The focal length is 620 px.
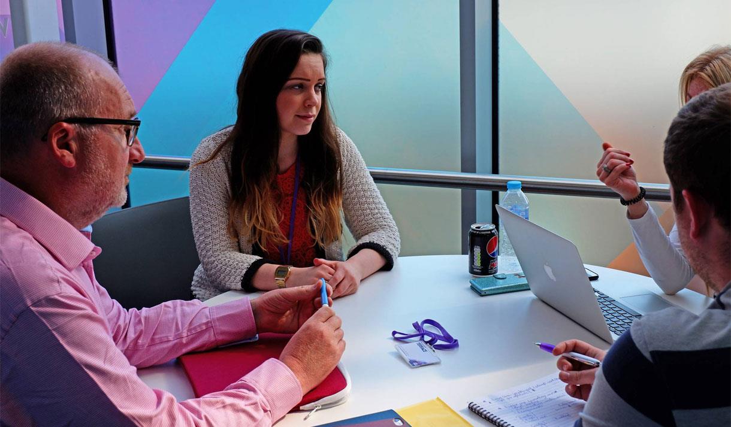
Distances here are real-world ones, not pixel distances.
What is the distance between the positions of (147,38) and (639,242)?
12.7 feet

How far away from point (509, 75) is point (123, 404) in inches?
130

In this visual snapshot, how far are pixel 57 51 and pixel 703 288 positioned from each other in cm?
167

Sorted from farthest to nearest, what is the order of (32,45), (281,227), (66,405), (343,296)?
(281,227)
(343,296)
(32,45)
(66,405)

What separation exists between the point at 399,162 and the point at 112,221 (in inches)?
105

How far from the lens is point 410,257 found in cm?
200

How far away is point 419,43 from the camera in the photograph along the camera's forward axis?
13.5ft

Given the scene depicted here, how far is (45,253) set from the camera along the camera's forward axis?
3.19 ft

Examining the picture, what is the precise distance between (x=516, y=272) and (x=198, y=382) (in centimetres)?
97

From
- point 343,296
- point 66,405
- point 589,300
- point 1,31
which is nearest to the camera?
point 66,405

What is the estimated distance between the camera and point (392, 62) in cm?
421

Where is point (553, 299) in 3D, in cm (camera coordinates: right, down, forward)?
(46, 21, 152)

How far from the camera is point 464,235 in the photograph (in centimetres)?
319

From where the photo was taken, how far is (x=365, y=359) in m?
1.32

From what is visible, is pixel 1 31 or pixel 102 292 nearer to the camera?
pixel 102 292

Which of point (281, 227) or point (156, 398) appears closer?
point (156, 398)

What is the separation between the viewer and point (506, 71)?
3752 millimetres

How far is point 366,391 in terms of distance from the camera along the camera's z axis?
47.0 inches

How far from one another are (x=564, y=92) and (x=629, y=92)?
1.20 feet

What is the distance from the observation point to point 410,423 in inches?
41.9

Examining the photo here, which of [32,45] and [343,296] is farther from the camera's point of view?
[343,296]

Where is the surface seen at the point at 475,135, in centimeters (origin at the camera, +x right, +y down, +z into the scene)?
(55, -40, 312)

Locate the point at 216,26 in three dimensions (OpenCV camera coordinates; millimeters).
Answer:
(-1062, -1337, 4418)
